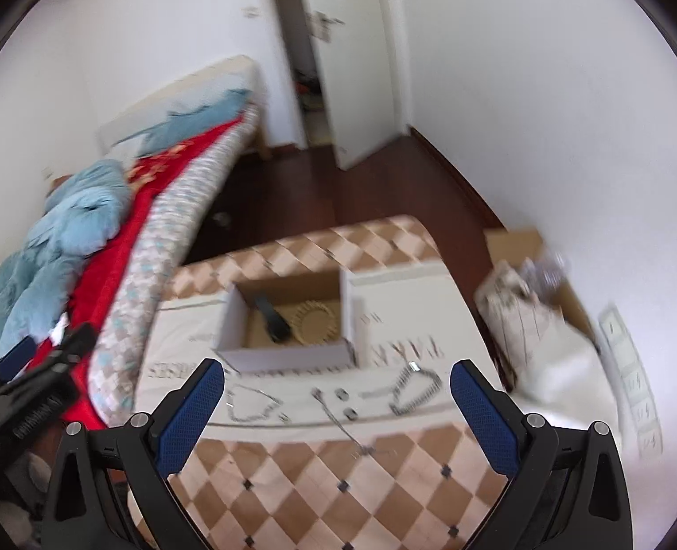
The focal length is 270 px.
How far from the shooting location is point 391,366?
1.150ft

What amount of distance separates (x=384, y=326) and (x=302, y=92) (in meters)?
4.068

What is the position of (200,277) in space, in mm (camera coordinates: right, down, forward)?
(-296, 4, 533)

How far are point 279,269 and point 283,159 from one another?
1.822 meters

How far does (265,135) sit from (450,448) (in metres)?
2.342

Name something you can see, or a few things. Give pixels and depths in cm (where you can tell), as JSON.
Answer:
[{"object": "thin chain", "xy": [339, 419]}, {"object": "worktop", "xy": [321, 483], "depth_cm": 25.5}, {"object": "open cardboard box", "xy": [290, 354], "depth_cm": 32.9}, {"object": "clasp", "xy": [416, 390], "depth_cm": 32.1}, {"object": "looped silver chain", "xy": [252, 405]}]

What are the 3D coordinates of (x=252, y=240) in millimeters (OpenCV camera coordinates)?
(-441, -180, 1357)

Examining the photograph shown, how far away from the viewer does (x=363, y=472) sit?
259mm

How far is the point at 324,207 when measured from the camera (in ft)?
4.762

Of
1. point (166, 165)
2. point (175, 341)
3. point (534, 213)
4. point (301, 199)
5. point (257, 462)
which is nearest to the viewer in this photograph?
point (257, 462)

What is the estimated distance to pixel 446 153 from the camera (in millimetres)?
1510

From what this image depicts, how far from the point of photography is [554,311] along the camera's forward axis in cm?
64.2

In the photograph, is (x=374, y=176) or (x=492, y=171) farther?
(x=374, y=176)

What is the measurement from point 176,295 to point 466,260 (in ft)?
3.442

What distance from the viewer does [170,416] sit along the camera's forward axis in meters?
0.064

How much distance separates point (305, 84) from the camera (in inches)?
149.31

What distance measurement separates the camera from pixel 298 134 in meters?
2.041

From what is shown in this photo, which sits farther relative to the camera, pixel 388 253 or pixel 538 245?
pixel 538 245
